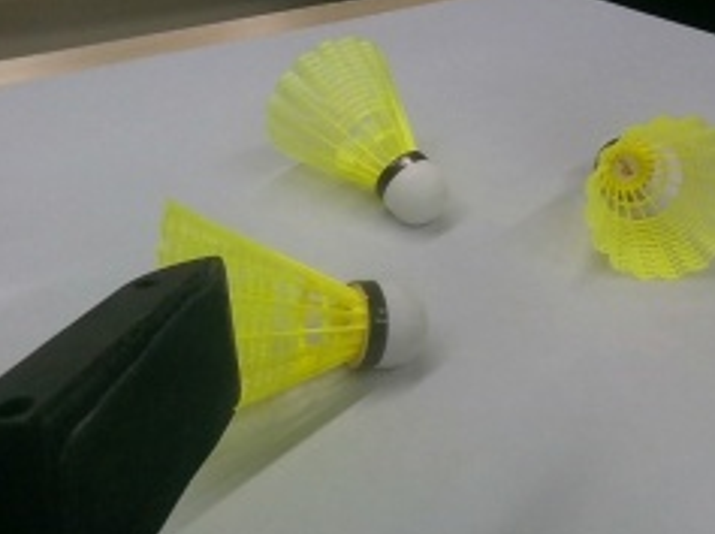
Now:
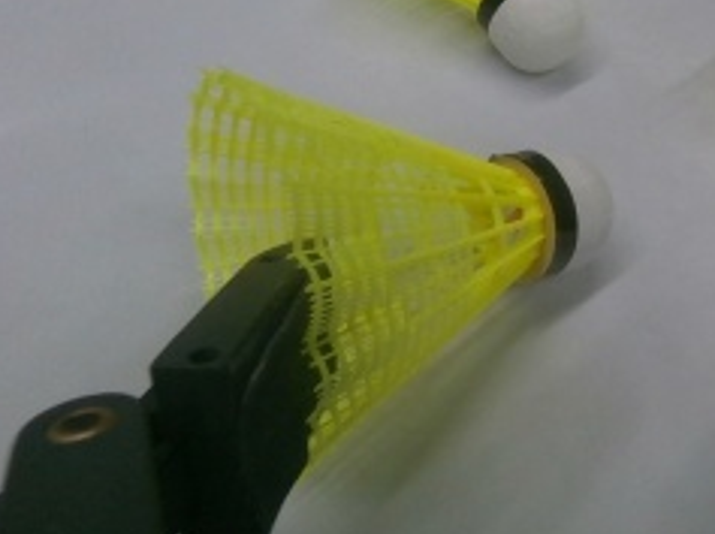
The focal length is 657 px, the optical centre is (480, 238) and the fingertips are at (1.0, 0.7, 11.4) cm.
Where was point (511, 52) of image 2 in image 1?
[399, 212]
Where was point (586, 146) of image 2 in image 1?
[452, 269]
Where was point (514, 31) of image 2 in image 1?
[400, 198]
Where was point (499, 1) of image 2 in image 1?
[389, 179]
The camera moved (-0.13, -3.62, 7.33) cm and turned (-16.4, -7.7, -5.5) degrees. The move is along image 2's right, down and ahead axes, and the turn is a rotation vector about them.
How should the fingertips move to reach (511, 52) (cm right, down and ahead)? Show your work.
Same point in image 1: (399, 212)
Lens distortion: small
With the camera's turn undone = (399, 212) rotated by (16.4, 7.7, 5.5) degrees = (499, 13)
Shift in y = 13 - 52 = -39 px
Pixels from centre = 13 - 238 = -225 px
Depth = (focal length * move down - pixels from centre * move ahead) / shift = (657 * (-3.62) - (-225) * 7.33) / (-39) = (-2378.34 - (-1649.25)) / (-39) = -729.09 / (-39) = 18.7 cm
Right of the camera = (x - centre x) * depth / focal length = (511 - 480) * 18.7 / 657 = 0.9 cm
Down from the camera = (y - centre y) * depth / focal length = (52 - 238) * 18.7 / 657 = -5.3 cm
From the fingertips = (right, down, depth) - fingertips = (0.9, -5.3, 18.7) - (1.0, 0.7, 11.4) = (-0.1, -6.0, 7.3) cm
Between the fingers? no
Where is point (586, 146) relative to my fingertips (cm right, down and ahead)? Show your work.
Same point in image 1: (452, 269)
Lens distortion: small
With the camera's turn undone = (452, 269) rotated by (16.4, 7.7, 5.5) degrees = (548, 79)
Shift in y = 79 - 146 = -67 px
Pixels from centre = 79 - 238 = -159 px
Depth = (focal length * move down - pixels from centre * move ahead) / shift = (657 * (-3.62) - (-159) * 7.33) / (-67) = (-2378.34 - (-1165.47)) / (-67) = -1212.87 / (-67) = 18.1 cm
Right of the camera = (x - centre x) * depth / focal length = (586 - 480) * 18.1 / 657 = 2.9 cm
Down from the camera = (y - centre y) * depth / focal length = (146 - 238) * 18.1 / 657 = -2.5 cm
From the fingertips = (right, down, depth) - fingertips = (2.9, -2.5, 18.1) - (1.0, 0.7, 11.4) = (1.9, -3.2, 6.7) cm
Between the fingers? no
